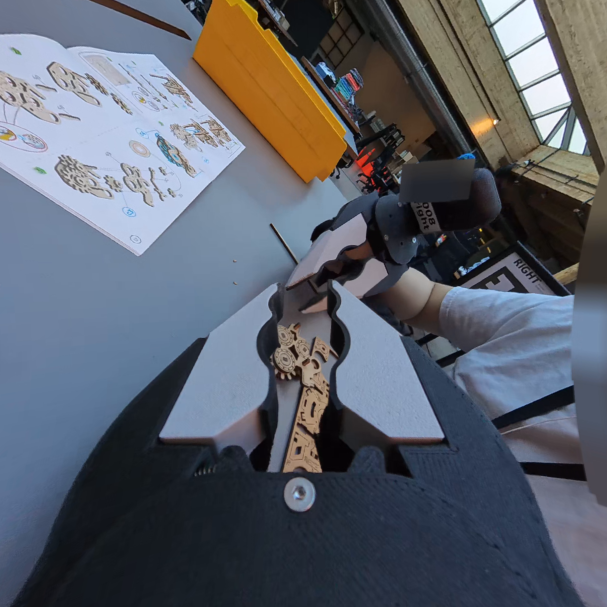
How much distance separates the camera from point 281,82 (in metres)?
0.437

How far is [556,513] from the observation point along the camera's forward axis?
0.744 ft

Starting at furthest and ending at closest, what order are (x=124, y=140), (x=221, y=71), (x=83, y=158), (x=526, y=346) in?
(x=221, y=71)
(x=526, y=346)
(x=124, y=140)
(x=83, y=158)

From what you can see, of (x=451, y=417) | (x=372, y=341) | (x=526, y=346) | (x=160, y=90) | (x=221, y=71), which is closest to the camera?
(x=451, y=417)

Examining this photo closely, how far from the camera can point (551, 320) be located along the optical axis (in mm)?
333

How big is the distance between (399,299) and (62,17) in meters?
0.518

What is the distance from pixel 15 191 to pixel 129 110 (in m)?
0.145

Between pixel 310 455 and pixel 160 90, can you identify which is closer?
pixel 310 455

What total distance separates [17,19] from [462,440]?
37.7 cm

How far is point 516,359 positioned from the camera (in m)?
0.331

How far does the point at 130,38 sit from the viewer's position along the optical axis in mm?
320

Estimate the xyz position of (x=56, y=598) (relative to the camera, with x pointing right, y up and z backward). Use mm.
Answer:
(-36, -43, -39)

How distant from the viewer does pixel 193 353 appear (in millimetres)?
88

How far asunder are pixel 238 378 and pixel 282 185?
415 millimetres

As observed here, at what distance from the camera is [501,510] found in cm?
5.0

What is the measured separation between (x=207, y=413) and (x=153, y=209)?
7.40 inches

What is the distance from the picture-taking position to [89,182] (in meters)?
0.176

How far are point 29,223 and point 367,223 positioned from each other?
235 millimetres

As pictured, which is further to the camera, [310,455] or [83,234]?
[310,455]

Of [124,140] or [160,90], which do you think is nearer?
[124,140]

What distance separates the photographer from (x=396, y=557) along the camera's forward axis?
0.042 metres

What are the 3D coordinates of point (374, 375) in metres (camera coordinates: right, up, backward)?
(0.021, -0.022, -0.079)

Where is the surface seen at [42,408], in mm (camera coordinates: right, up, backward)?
(-102, -41, -106)
